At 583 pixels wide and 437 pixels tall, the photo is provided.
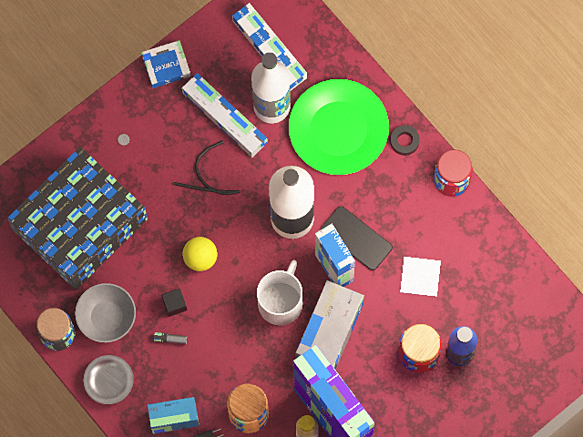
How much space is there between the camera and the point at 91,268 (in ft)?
16.568

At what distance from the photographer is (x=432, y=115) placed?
5.953m

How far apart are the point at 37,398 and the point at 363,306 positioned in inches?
41.37

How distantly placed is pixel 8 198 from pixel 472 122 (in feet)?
4.301

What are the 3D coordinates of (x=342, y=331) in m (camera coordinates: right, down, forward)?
(0.100, 0.225, 4.964)

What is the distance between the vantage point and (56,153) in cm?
515.7

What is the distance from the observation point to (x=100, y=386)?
5.027 metres

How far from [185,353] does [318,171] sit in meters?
0.467

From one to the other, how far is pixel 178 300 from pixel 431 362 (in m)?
0.523

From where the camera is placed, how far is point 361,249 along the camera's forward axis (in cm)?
509.0

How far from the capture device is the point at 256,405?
488.5cm

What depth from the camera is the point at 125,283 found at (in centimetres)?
508.5

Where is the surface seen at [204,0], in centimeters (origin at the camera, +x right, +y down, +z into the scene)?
(-21.0, -52.6, 603.2)

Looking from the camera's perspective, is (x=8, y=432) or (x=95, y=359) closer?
(x=95, y=359)

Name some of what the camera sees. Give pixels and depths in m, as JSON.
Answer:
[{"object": "box", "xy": [173, 415], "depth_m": 4.941}]

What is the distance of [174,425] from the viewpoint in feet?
16.265

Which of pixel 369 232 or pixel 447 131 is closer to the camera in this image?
pixel 369 232
